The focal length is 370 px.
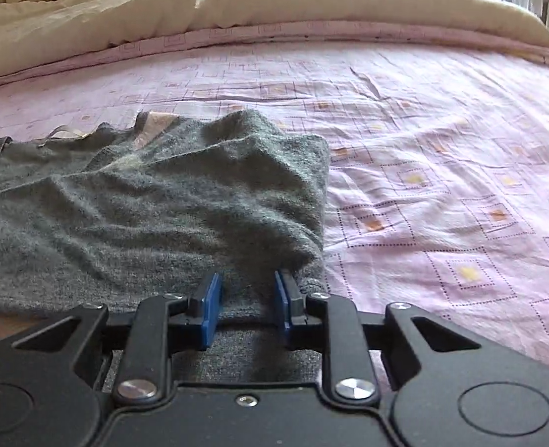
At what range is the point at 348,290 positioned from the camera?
157 mm

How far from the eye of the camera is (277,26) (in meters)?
0.55

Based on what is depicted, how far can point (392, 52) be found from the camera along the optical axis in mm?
492

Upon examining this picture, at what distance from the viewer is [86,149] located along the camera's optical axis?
26.6 cm

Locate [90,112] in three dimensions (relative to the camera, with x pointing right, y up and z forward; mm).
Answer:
(-191, 114, 340)

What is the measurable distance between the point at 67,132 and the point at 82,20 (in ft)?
1.21

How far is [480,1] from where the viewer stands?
1.830 ft

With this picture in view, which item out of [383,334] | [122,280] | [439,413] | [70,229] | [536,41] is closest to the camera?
[439,413]

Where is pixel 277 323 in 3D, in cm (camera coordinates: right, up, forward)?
(0.1, -3.4, 12.4)

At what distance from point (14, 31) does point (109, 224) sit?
67.4 cm

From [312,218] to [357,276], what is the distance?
1.41 inches

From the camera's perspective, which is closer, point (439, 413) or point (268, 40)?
point (439, 413)

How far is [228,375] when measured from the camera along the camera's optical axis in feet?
0.38

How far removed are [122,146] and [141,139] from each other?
16 mm

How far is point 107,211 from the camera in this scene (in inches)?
7.44

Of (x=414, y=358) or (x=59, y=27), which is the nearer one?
(x=414, y=358)

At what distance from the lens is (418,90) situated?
344 mm

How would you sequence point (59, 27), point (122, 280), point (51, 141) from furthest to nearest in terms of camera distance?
point (59, 27) > point (51, 141) > point (122, 280)

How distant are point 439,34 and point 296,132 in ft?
1.52

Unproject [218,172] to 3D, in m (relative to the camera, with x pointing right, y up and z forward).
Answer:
(-0.032, 0.029, 0.207)

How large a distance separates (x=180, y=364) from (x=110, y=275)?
0.06 m

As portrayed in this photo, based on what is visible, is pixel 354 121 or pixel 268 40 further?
pixel 268 40

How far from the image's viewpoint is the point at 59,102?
1.275 ft
